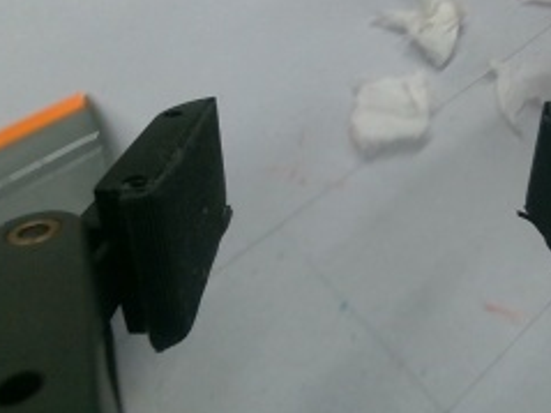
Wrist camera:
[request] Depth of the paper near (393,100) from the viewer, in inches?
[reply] around 9.3 in
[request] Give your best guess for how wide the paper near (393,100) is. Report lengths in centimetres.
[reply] around 3.6 cm
